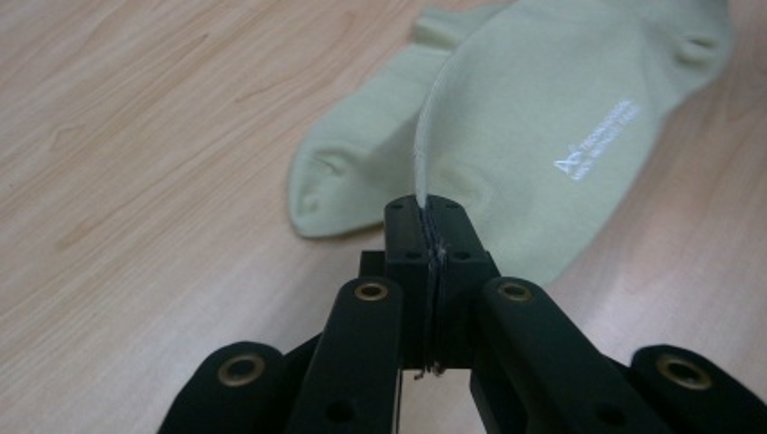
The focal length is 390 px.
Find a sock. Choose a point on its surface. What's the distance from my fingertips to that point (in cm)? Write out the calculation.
Where the fingertips would meet: pixel (417, 243), depth: about 11.4 cm
Sock: pixel (559, 85), depth: about 13.6 cm
Forward = object depth - fingertip depth = 13.6 - 11.4 = 2.2 cm
Right of the fingertips: about 5.2 cm
Down from the fingertips: about -5.3 cm
Total distance = sqrt(forward^2 + right^2 + down^2) = sqrt(2.2^2 + 5.2^2 + (-5.3)^2) = 7.7 cm
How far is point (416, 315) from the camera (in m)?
0.082
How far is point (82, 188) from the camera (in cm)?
20.8
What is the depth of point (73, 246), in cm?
19.4
